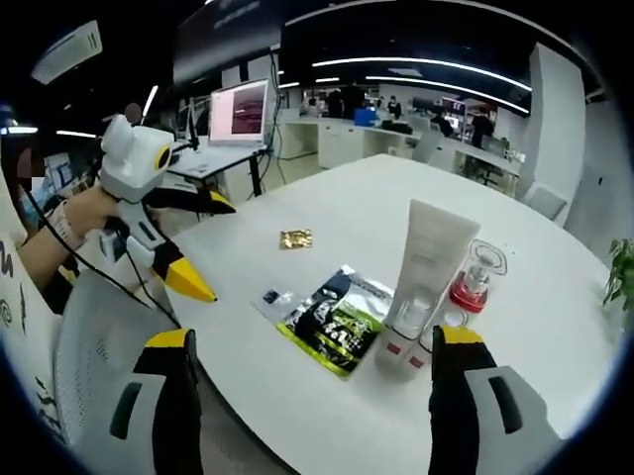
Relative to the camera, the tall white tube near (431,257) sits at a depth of 15.7cm.
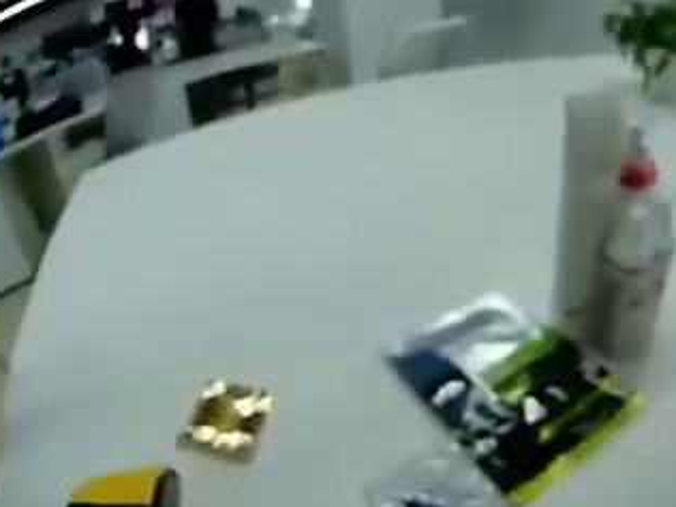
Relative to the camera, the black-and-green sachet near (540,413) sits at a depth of 25.8cm.
